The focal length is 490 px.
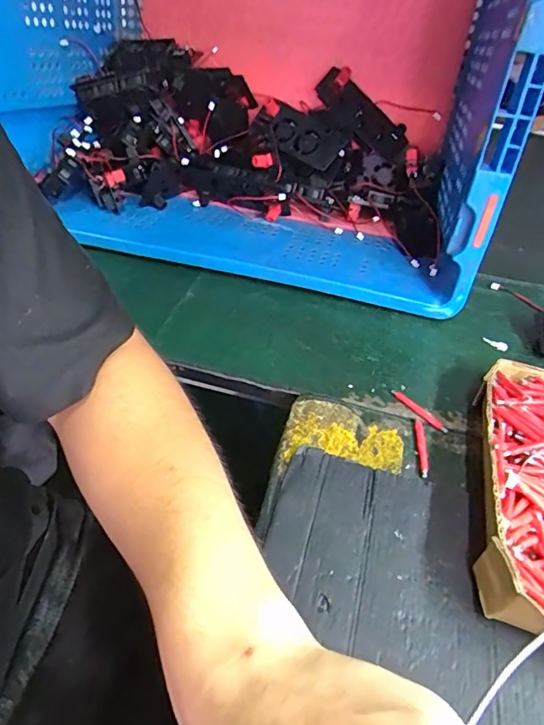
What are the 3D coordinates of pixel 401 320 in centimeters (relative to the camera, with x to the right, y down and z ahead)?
(14.0, -4.5, 52.8)

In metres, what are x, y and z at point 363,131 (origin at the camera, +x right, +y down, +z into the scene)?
(0.129, -0.326, 0.689)

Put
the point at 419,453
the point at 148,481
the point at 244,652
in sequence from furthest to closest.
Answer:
the point at 419,453, the point at 148,481, the point at 244,652

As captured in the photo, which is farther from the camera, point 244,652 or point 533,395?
point 533,395

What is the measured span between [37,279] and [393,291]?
370mm

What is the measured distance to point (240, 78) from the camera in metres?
0.672

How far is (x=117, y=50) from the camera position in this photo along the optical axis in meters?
0.700

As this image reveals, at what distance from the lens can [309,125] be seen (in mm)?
656

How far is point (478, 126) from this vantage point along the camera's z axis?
0.486 m

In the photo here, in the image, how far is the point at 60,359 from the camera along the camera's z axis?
271 mm

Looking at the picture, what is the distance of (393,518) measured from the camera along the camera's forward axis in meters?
0.341

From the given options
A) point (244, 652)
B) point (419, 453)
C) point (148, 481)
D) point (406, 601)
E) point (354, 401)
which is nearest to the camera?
point (244, 652)

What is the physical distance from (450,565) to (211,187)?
0.570m

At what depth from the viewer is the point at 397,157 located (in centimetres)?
69.8

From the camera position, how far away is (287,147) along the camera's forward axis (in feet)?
2.229

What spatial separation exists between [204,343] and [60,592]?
9.78 inches

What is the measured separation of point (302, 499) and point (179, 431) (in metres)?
0.116

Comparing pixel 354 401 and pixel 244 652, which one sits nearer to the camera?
pixel 244 652

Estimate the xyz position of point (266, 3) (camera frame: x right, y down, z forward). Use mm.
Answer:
(-7, -491, 669)

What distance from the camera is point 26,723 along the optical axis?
1.161 feet

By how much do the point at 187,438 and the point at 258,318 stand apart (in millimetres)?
256

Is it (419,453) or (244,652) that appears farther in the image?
(419,453)

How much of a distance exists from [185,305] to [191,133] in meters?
0.366
